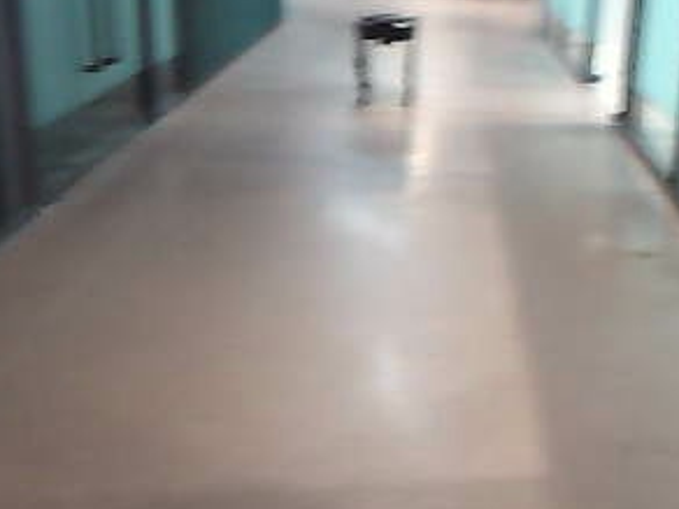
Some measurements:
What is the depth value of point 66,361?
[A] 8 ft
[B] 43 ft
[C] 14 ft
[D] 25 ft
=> A
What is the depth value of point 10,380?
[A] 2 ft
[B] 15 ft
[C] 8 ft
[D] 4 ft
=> C
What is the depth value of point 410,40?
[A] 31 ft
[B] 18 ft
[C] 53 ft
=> B
